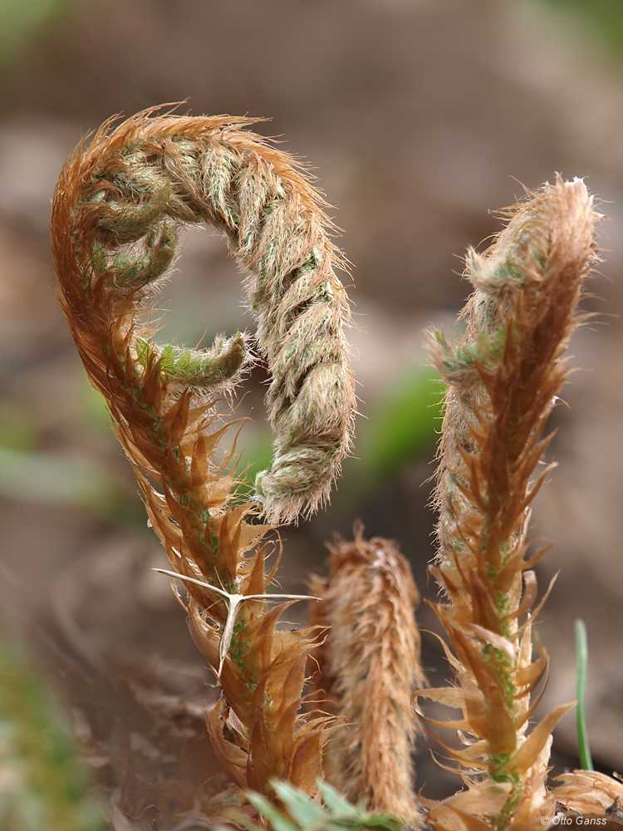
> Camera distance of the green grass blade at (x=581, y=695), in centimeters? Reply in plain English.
Close to 16.5 centimetres.
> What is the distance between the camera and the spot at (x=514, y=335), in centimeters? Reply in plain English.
The spot at (x=514, y=335) sits about 12.3 centimetres away.
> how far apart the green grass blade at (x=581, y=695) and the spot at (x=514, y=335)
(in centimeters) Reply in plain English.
Estimated: 7.1 centimetres.
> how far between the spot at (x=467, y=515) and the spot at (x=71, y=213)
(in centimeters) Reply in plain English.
They're about 6.2 centimetres apart.
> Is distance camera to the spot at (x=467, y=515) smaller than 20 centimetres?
yes
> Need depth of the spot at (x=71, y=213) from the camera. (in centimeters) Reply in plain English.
It's roughly 12.9 centimetres from the lens.
